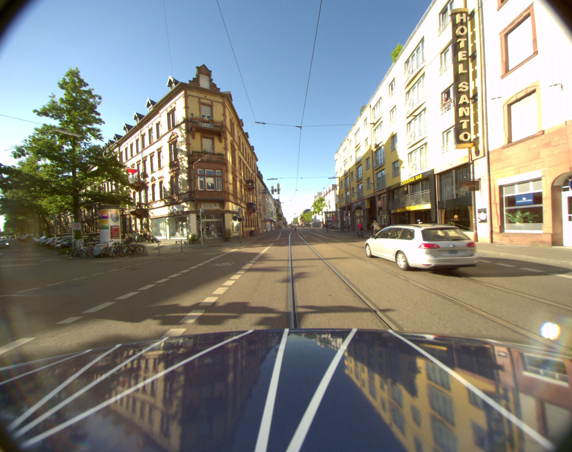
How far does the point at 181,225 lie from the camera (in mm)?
24576

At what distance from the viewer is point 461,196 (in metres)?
13.3

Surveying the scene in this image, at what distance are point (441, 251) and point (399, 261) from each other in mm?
1649

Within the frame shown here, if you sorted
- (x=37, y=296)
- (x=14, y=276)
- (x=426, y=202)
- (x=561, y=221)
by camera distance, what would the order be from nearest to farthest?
(x=37, y=296)
(x=561, y=221)
(x=14, y=276)
(x=426, y=202)

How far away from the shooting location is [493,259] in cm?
421

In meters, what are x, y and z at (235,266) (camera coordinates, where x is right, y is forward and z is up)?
(-2.25, 8.73, -1.66)

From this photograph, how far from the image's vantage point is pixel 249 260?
10080 mm

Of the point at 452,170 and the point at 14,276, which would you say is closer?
the point at 14,276

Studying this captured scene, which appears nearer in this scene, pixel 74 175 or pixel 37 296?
pixel 37 296

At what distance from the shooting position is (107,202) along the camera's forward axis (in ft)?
65.5

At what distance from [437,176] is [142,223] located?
3552 cm

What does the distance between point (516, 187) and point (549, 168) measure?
1649 mm

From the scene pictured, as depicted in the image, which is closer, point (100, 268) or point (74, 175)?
point (100, 268)

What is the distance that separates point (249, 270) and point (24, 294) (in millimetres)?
6710

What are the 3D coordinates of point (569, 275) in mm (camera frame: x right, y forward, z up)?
(7708, 5481, -1294)

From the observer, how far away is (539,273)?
5.91 meters

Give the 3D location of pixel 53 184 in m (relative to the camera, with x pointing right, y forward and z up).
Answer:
(-19.86, 17.10, 3.70)

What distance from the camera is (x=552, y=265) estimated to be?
21.8 ft

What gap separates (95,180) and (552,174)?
3619 cm

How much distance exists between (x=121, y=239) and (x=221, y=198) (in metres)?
9.73

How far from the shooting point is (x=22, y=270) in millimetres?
11258

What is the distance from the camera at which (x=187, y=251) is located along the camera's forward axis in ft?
53.2

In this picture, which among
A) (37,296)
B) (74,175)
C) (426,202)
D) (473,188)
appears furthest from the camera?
(74,175)
